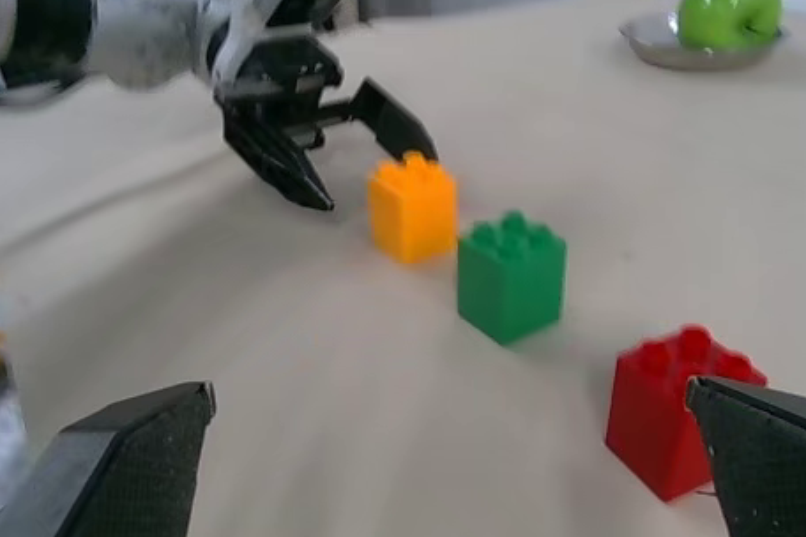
### How far off is the red cube at (x=653, y=431) from whoever took this picture?
20.3 cm

### Width of the orange-yellow cube at (x=414, y=214) please.
4.2 cm

### Compare the green cube at (x=511, y=258) with the orange-yellow cube at (x=414, y=214): which one is closer to the camera?
The green cube

### The green cube at (x=511, y=258) width?
4.1 cm

